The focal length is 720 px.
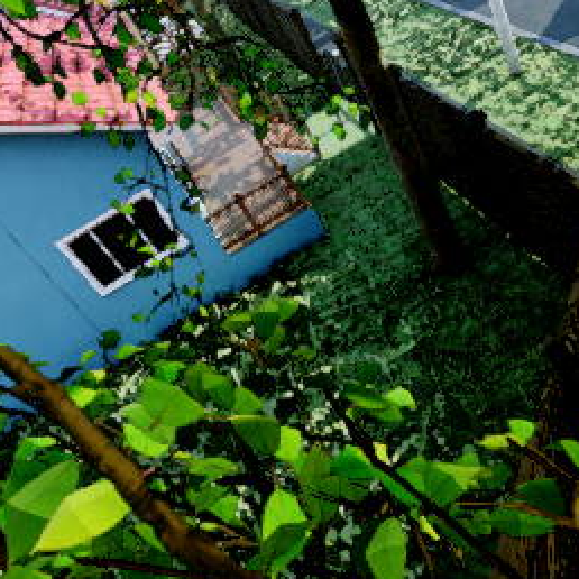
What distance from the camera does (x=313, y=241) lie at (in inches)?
611

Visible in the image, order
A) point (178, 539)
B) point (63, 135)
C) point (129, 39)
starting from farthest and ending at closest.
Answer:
point (63, 135), point (129, 39), point (178, 539)

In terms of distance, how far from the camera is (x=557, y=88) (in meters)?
15.9

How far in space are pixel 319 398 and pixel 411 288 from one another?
8.87 feet

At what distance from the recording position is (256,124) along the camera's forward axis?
17.3ft

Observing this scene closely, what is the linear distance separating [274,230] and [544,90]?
6962 millimetres

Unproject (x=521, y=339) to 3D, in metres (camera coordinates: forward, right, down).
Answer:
(10.58, 3.60, 0.79)

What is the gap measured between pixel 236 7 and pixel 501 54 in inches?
605

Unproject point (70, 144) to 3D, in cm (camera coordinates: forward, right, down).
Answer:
(1344, -370, -248)

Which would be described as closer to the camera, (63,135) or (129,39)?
(129,39)

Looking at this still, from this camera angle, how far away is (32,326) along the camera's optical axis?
14828 millimetres

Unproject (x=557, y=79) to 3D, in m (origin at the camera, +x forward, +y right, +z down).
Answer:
(16.17, 6.25, -4.80)

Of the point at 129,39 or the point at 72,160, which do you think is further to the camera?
the point at 72,160

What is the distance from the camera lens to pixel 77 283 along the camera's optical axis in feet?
48.1

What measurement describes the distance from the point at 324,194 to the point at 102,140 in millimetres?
5379

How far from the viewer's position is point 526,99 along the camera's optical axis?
16.0m

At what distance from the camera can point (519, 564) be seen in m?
5.84

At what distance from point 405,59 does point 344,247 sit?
871 centimetres

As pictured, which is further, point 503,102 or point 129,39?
point 503,102

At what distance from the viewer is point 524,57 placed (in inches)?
697

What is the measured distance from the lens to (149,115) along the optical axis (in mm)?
5516

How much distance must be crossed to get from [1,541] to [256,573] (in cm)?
583

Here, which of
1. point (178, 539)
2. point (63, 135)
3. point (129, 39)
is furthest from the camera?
point (63, 135)
